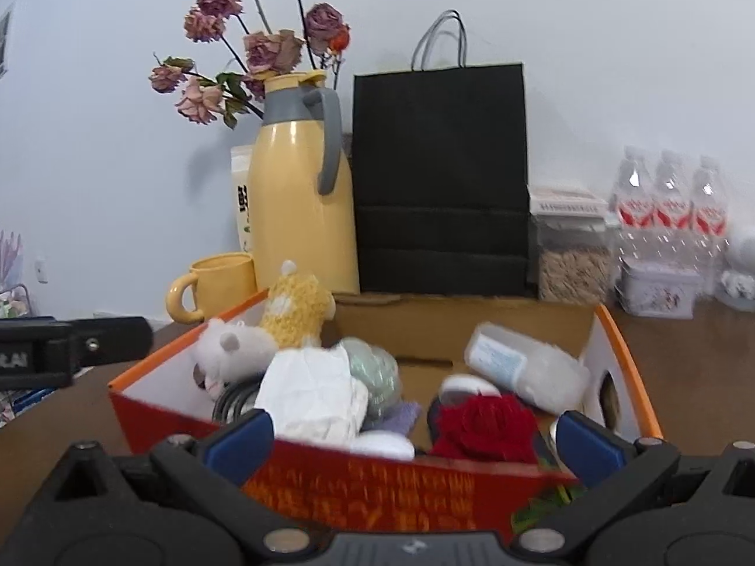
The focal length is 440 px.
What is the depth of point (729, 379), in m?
0.354
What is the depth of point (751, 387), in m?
0.335
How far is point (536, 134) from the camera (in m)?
0.617
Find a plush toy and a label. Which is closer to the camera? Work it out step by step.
Plush toy: at (299, 304), depth ~ 35.7 cm
Label: at (494, 359), depth ~ 32.3 cm
Depths: 32.3 < 35.7
Answer: label
